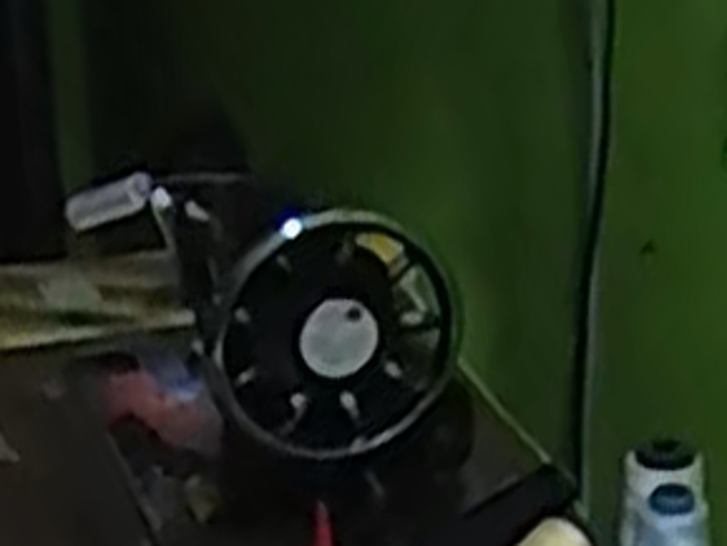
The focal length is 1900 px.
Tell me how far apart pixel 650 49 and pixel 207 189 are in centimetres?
28.2

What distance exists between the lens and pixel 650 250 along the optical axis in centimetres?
107.4

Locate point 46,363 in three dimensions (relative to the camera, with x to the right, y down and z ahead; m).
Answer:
(-0.226, 0.065, 1.347)

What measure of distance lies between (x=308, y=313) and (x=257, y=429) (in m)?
0.071

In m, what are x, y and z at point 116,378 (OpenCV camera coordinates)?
(-0.168, 0.072, 1.288)

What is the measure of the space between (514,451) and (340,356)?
0.506 ft

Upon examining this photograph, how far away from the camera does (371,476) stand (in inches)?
39.32

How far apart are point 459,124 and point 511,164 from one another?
0.047 m

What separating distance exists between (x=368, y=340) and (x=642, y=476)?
0.500 ft

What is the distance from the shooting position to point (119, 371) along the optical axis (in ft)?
4.367

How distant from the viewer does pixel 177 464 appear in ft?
3.685

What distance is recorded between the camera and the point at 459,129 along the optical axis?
1286 millimetres

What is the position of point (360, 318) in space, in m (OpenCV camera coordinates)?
(-0.001, 0.023, 0.951)

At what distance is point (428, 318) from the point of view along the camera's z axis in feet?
3.314

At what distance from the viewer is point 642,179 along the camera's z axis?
3.460 feet

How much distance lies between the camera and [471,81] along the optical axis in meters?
1.268

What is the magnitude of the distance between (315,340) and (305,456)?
69 millimetres

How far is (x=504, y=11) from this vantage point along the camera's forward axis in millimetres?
1230
